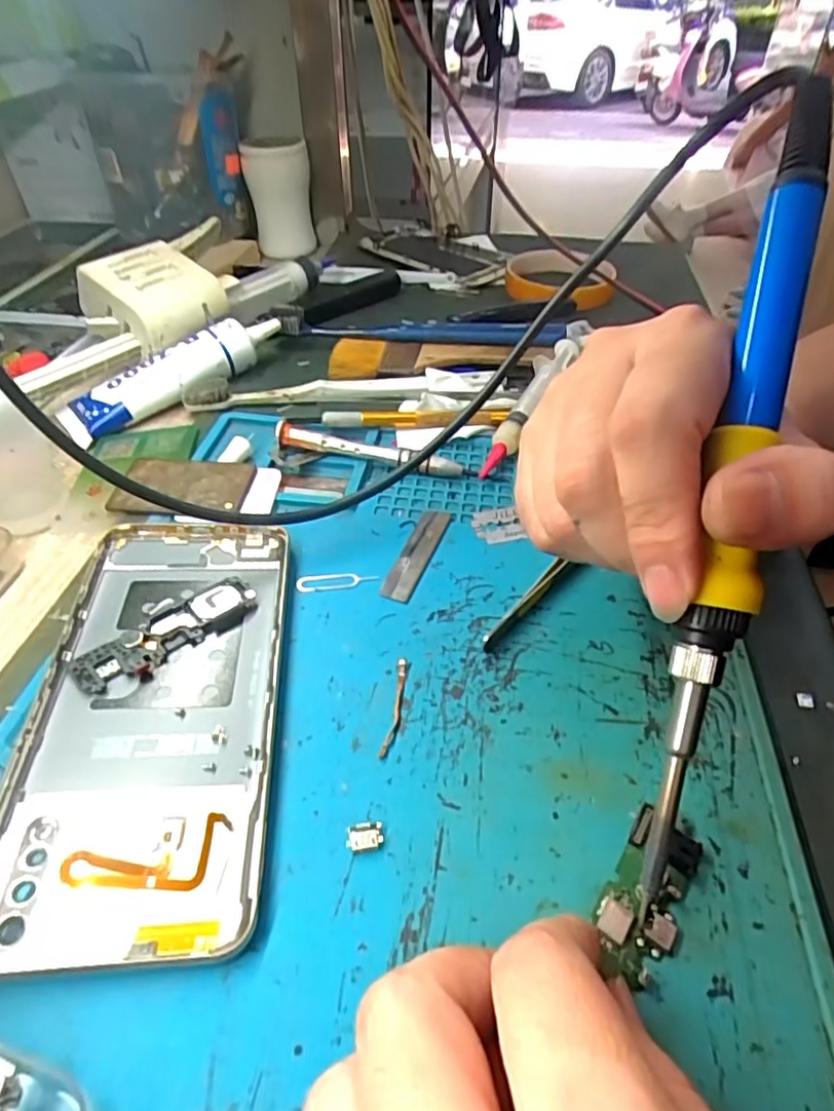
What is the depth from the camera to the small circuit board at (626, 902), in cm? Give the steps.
Opposite edges: (680, 829), (613, 977)
True size across the line of sight: about 4.4 cm
Apparent size = sqrt((680 - 613)^2 + (977 - 829)^2) = 162 px
Focal length: about 630 px
Distance from the camera = focal length * true size / apparent size = 630 * 4.4 / 162 = 17.1 cm
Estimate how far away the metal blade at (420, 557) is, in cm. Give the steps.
Opposite edges: (440, 511), (392, 601)
True size across the line of sight: about 4.3 cm
Apparent size = sqrt((440 - 392)^2 + (601 - 511)^2) = 102 px
Distance from the camera = focal length * true size / apparent size = 630 * 4.3 / 102 = 26.6 cm
